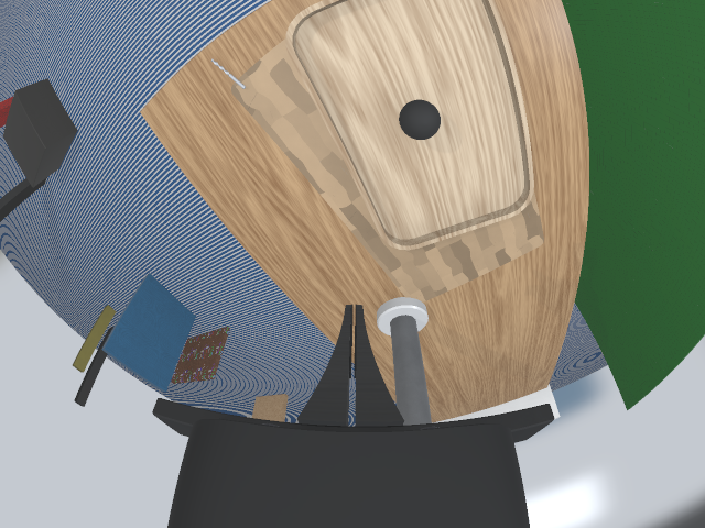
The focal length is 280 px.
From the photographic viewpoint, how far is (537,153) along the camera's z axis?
0.925ft

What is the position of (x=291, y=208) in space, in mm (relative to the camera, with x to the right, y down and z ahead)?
(-79, -71, 346)

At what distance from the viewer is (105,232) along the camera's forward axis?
1.368 metres

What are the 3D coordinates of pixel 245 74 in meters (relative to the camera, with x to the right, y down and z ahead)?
(-0.115, -0.203, 0.232)

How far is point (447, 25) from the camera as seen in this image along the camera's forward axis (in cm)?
19.4

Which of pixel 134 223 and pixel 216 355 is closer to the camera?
pixel 134 223

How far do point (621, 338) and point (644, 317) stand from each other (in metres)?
0.193

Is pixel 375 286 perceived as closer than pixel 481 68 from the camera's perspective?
No

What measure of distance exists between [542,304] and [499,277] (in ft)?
0.527

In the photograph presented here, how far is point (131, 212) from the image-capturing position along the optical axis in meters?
1.284

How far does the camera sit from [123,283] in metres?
1.688

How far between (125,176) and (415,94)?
1630 millimetres

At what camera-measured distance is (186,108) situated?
251mm

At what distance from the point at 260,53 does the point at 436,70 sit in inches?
7.24

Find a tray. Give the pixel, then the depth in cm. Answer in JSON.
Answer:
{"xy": [435, 66], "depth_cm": 22.6}

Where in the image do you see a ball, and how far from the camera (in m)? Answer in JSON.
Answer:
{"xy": [420, 119], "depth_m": 0.229}

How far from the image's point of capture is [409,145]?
28.7 centimetres

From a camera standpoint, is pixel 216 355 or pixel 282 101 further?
pixel 216 355

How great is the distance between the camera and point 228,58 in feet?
0.719
